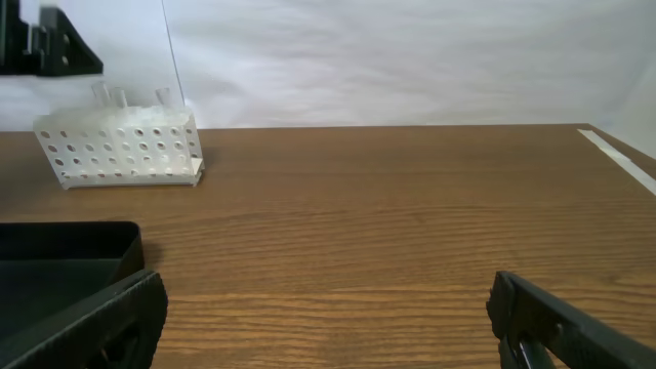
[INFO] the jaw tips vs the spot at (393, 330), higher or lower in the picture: Higher.
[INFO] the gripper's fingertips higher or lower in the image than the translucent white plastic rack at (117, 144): Lower.
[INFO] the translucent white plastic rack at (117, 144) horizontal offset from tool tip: Left 285 millimetres.
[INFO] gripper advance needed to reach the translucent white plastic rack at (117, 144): 294 millimetres.
